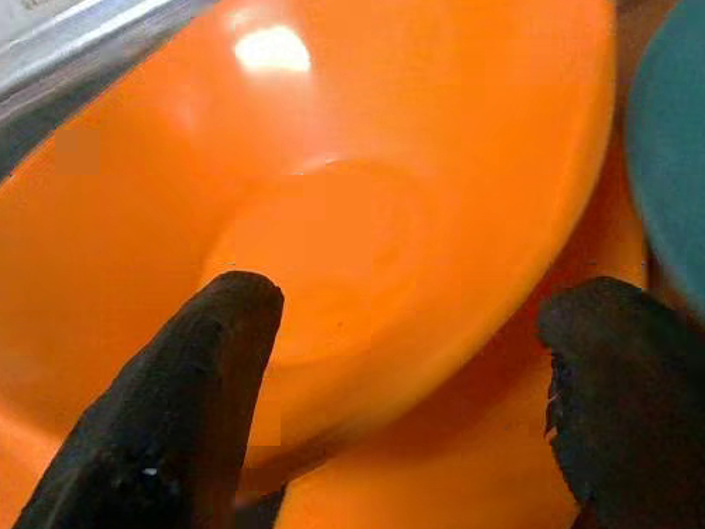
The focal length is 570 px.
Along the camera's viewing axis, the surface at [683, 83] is 158 mm out.
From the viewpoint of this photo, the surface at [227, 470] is 78 mm away.
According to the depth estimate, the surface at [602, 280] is 91 mm from the camera.
